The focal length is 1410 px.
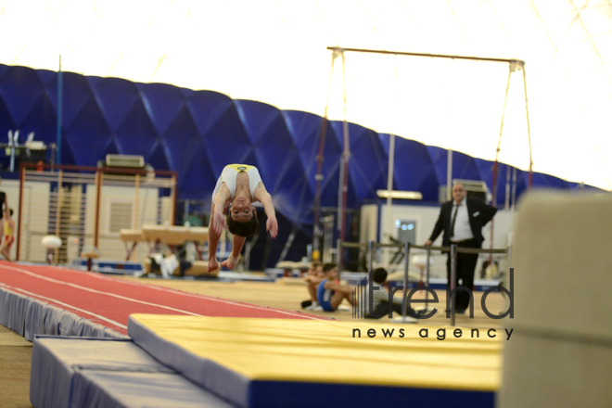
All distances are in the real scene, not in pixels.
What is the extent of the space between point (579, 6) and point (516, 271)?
43.5m

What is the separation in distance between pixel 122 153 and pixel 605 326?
41062 millimetres

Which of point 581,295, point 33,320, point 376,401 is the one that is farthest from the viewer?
point 33,320

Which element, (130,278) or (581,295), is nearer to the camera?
(581,295)

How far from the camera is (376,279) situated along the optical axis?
13.1 m

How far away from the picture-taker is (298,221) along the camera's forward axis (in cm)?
4484

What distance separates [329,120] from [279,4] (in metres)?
4.53

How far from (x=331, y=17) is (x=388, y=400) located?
4072 centimetres

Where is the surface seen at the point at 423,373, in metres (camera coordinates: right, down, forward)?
(0.36, 0.52, 4.34)

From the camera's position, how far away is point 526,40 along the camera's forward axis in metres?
45.4

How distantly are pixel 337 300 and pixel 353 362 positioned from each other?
8.65m

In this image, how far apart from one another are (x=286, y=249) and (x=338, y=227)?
2.34 m

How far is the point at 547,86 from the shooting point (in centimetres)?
4609

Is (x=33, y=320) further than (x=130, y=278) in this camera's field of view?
No

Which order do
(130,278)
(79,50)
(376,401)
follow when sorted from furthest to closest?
(79,50) > (130,278) > (376,401)

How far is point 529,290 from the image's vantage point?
9.12ft

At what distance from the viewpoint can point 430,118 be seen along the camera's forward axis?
45.0 metres

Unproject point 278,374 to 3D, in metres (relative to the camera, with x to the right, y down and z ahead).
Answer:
(-0.08, 0.47, 3.90)

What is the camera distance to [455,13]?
147 ft

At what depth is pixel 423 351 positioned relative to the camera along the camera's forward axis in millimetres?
5484

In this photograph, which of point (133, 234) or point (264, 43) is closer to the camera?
point (133, 234)

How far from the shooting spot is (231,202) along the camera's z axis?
890 centimetres

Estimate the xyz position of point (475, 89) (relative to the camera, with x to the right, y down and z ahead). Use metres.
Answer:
(5.31, -3.59, 44.16)
